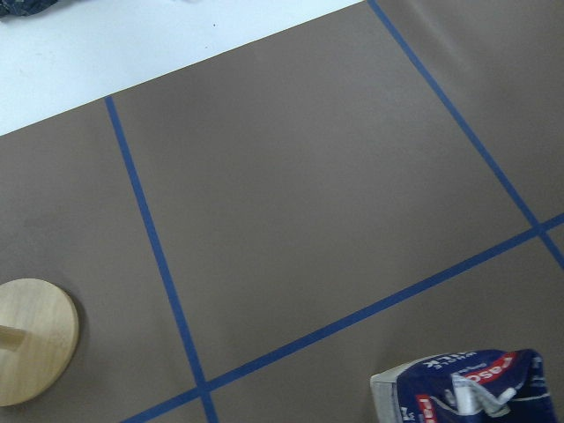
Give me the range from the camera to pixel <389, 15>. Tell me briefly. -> Around 59 cm.
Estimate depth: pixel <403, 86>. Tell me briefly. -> Looks like 54 cm.
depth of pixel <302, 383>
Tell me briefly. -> Its depth is about 40 cm.
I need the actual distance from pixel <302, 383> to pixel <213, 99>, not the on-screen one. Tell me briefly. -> Around 36 cm.
